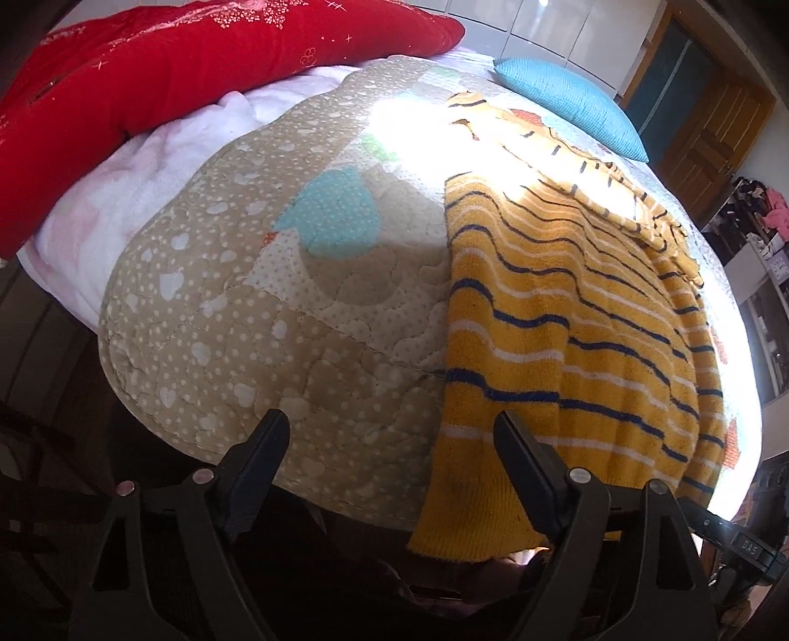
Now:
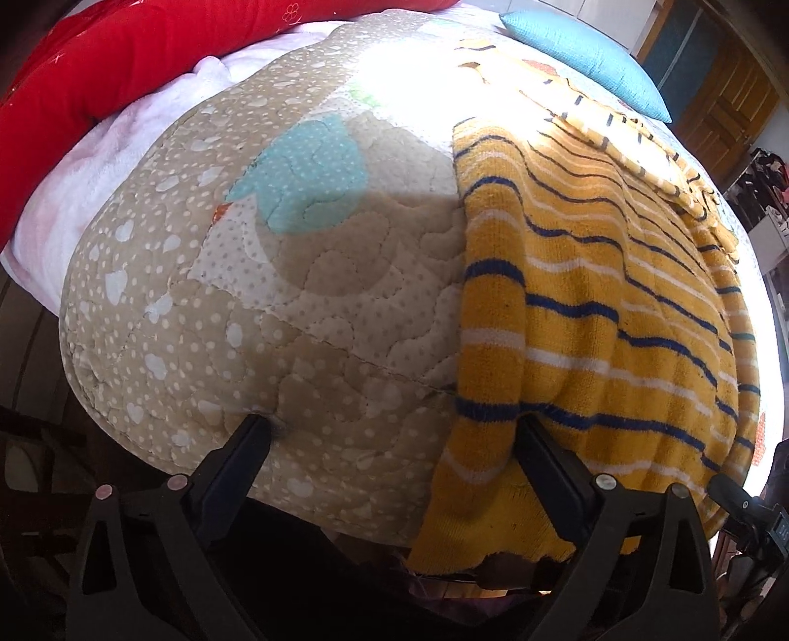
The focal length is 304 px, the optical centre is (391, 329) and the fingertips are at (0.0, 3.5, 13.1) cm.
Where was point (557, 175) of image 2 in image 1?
[528, 221]
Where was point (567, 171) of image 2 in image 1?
[537, 217]
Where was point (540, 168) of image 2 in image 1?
[513, 216]
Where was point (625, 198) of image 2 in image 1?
[586, 237]
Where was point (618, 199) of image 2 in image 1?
[578, 238]
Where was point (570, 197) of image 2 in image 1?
[536, 239]
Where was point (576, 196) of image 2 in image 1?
[541, 238]
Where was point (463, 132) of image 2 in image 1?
[453, 187]
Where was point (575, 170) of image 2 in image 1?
[544, 216]
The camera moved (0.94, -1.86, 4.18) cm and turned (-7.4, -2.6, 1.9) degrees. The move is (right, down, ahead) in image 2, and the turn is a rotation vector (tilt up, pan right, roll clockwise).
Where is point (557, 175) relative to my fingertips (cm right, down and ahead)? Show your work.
In image 1: (528, 221)
Lens distortion: too large to triangulate
Depth ≈ 14.7 cm
Right of the camera ≈ 10.1 cm
Down from the camera ≈ -9.4 cm
From the fingertips = (right, down, depth) - fingertips = (10.1, -9.4, 14.7) - (0.0, 3.5, 13.1) = (10.1, -12.9, 1.6) cm
If I closed now, would that point be between the fingertips? no
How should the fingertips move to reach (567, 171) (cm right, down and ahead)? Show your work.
In image 1: (537, 217)
Lens distortion: too large to triangulate
Depth ≈ 15.4 cm
Right of the camera ≈ 11.5 cm
Down from the camera ≈ -10.3 cm
From the fingertips = (right, down, depth) - fingertips = (11.5, -10.3, 15.4) - (0.0, 3.5, 13.1) = (11.5, -13.8, 2.3) cm
If I closed now, would that point be between the fingertips? no
